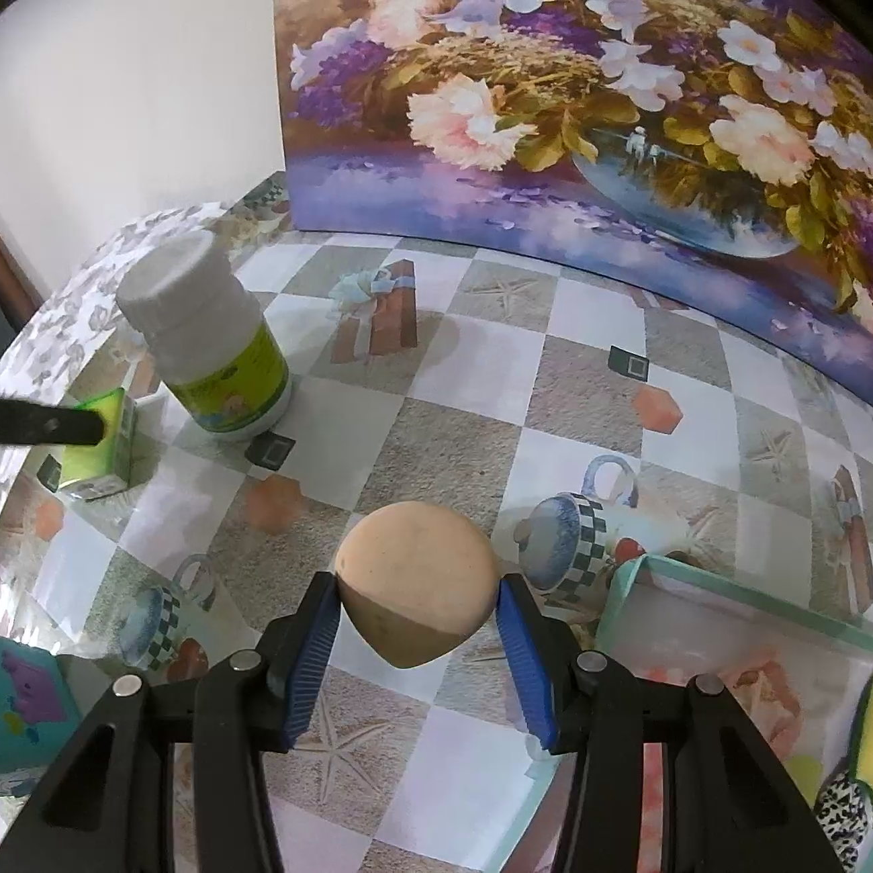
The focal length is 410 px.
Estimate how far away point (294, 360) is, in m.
0.23
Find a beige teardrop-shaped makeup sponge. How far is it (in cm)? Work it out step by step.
Pixel: (414, 568)
Endpoints: (347, 613), (489, 542)
Span in the image = √((489 - 347)² + (613 - 542)²) = 159 px
Actual span ≈ 4.6 cm
Distance from the camera = focal length · actual span / span in the image = 410 · 4.6 / 159 = 11.9 cm
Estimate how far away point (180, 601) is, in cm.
16.7
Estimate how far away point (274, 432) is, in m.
0.21
